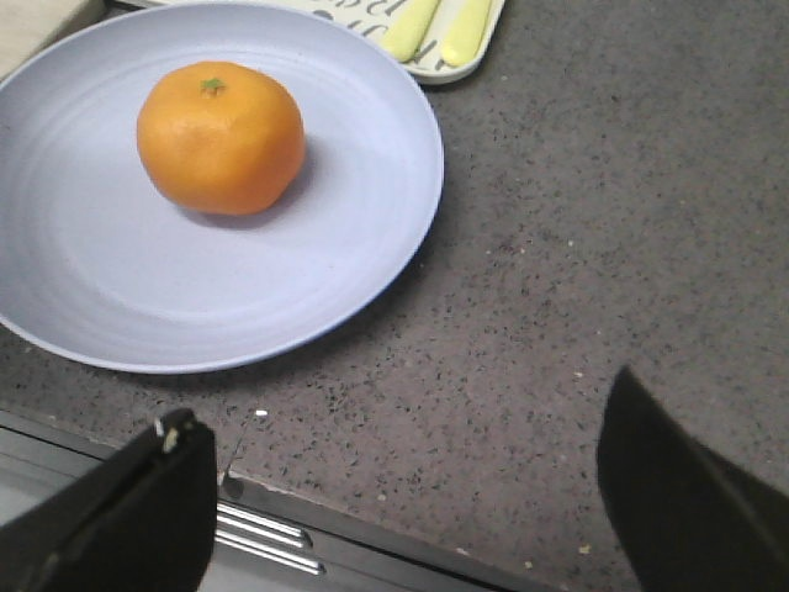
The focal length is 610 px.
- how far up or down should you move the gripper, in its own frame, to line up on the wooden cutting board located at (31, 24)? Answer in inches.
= up 3.4
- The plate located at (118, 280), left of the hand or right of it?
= left
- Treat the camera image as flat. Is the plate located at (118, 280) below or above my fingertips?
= above
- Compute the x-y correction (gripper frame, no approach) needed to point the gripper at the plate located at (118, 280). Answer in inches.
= left 5.1, down 1.1
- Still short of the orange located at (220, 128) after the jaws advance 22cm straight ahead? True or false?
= false
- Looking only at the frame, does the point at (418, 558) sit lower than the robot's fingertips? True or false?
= true
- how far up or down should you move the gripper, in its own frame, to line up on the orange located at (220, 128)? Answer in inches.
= up 1.6
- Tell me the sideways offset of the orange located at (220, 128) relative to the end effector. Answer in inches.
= left 3.0
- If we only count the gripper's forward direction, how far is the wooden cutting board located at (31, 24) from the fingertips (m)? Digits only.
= 0.283
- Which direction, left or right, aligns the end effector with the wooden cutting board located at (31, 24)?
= left
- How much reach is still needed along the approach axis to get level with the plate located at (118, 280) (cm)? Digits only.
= 16.3
